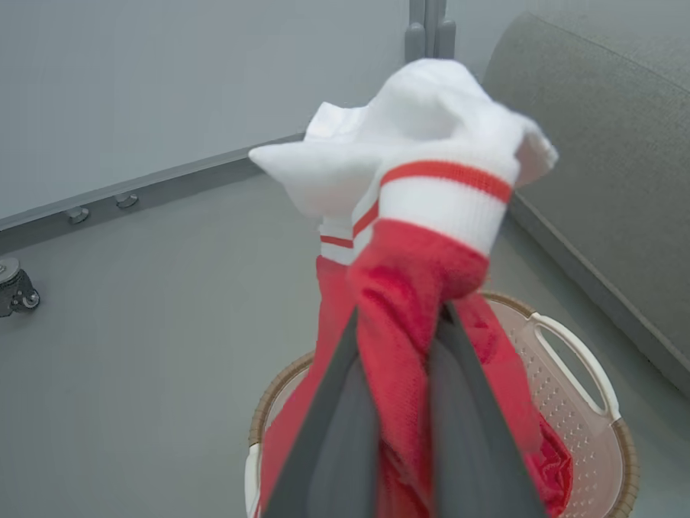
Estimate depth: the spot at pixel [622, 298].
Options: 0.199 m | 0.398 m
0.398 m
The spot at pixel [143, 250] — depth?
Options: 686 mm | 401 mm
686 mm
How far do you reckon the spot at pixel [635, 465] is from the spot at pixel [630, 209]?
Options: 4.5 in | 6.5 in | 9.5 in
9.5 in
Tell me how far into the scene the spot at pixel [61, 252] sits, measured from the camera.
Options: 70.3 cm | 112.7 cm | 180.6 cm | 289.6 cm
70.3 cm
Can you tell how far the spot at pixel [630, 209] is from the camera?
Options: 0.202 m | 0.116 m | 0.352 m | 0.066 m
0.352 m
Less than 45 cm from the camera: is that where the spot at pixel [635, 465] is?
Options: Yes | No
Yes
